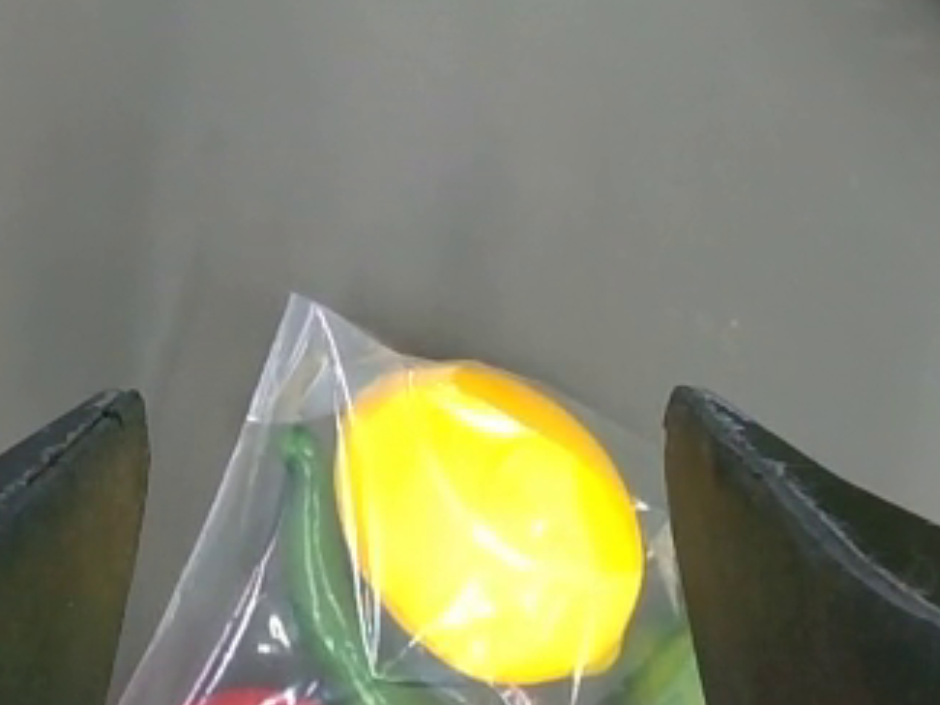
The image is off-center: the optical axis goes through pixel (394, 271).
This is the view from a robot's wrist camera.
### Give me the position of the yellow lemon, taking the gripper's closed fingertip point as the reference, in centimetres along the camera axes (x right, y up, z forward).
(2.0, -3.7, 11.3)

